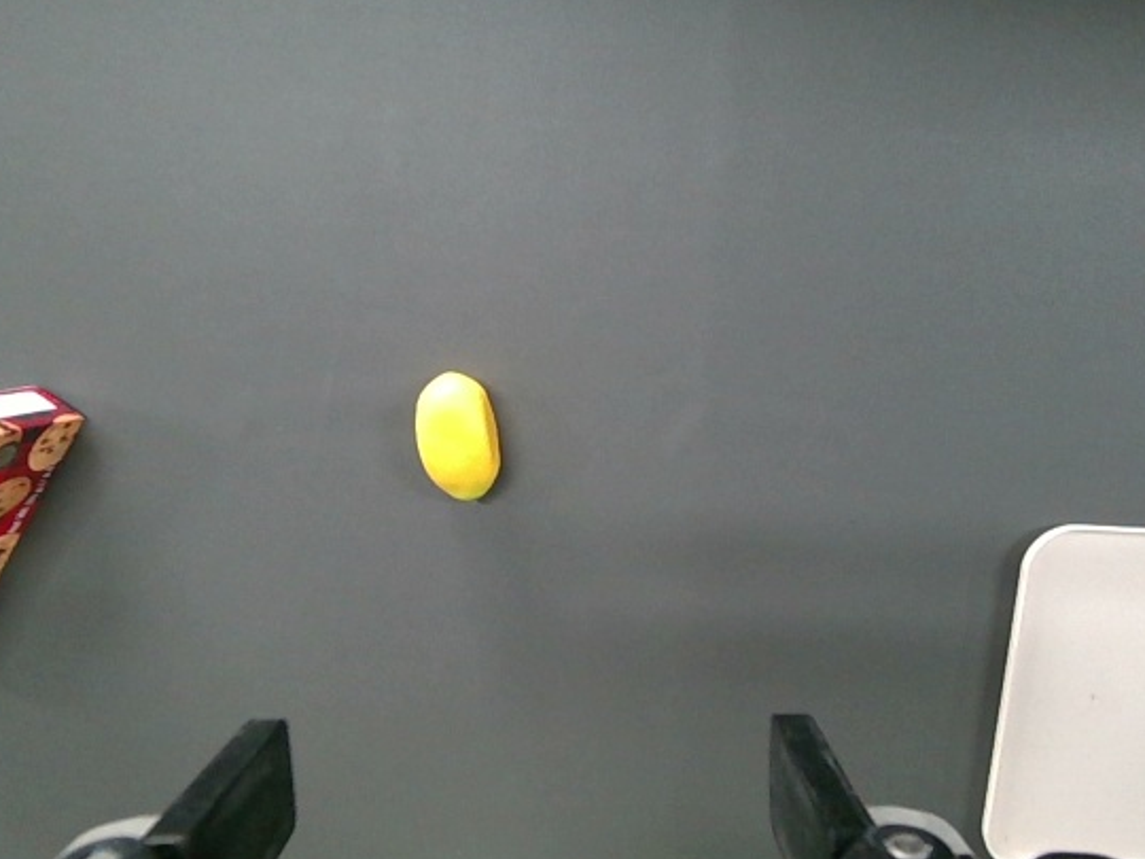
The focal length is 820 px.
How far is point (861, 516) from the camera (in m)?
0.57
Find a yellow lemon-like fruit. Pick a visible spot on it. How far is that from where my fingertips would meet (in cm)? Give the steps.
Where the fingertips would meet: pixel (524, 720), depth ≈ 16.3 cm
Yellow lemon-like fruit: pixel (461, 437), depth ≈ 53.8 cm
Forward = object depth − fingertip depth = 53.8 − 16.3 = 37.5 cm
Right of the fingertips ≈ -6.9 cm
Down from the fingertips ≈ -6.5 cm
Total distance = √(forward² + right² + down²) = √(37.5² + (-6.9)² + (-6.5)²) = 38.7 cm
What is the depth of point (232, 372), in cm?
56.9
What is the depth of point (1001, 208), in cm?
53.1
